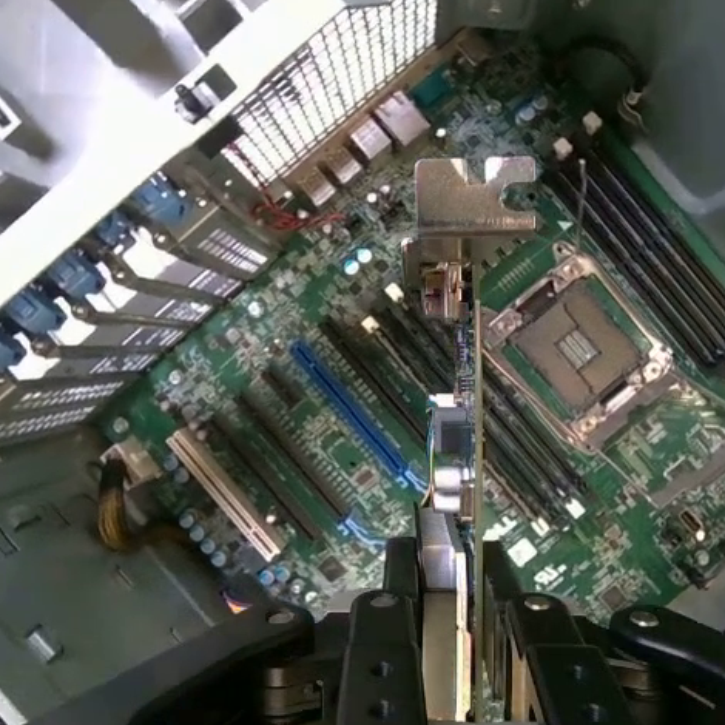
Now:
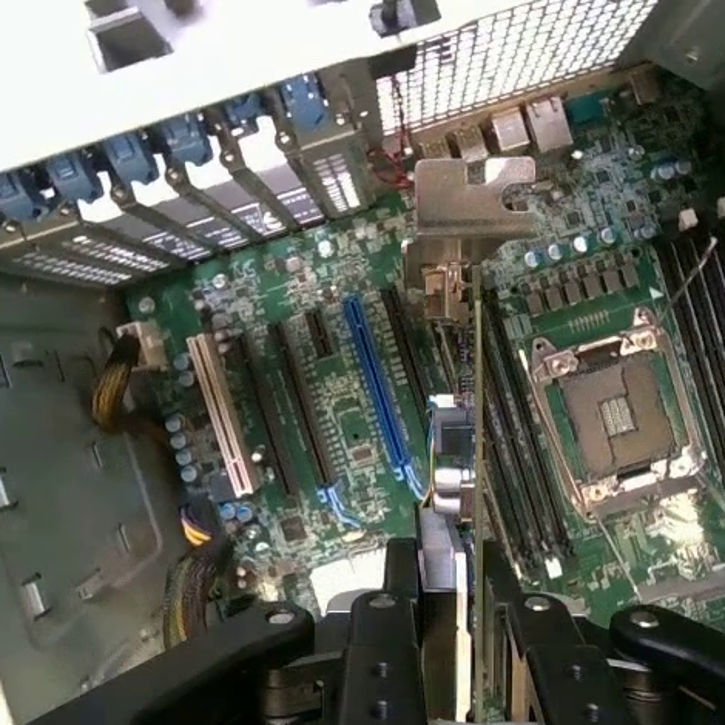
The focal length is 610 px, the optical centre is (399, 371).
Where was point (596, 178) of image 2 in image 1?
[468, 145]
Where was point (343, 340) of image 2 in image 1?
[305, 383]
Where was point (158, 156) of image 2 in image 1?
[58, 300]
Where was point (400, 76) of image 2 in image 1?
[237, 142]
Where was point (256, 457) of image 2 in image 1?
[271, 519]
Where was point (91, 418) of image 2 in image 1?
[106, 546]
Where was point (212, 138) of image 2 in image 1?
[98, 264]
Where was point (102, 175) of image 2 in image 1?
[18, 336]
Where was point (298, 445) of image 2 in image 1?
[304, 492]
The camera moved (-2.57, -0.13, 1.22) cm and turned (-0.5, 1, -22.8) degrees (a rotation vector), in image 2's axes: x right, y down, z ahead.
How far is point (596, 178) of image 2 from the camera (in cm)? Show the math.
Match in image 1: (468, 145)
Lens distortion: small
Without the rotation = (468, 145) rotated by (0.5, -1, 22.8) degrees = (541, 182)
Parallax in x = 541 - 596 = -55 px
Pixels from centre = 541 - 399 = 142 px
Depth = (focal length × move right - pixels from centre × move ahead) / parallax = (610 × (-2.57) - 142 × 1.22) / (-55) = (-1567.7 - 173.24) / (-55) = -1740.94 / (-55) = 31.7 cm
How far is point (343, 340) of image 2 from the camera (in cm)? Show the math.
Match in image 1: (305, 383)
Lens distortion: small
Without the rotation = (305, 383) rotated by (0.5, -1, 22.8) degrees = (298, 338)
Parallax in x = 298 - 343 = -45 px
Pixels from centre = 298 - 399 = -101 px
Depth = (focal length × move right - pixels from centre × move ahead) / parallax = (610 × (-2.57) - (-101) × 1.22) / (-45) = (-1567.7 - (-123.22)) / (-45) = -1444.48 / (-45) = 32.1 cm
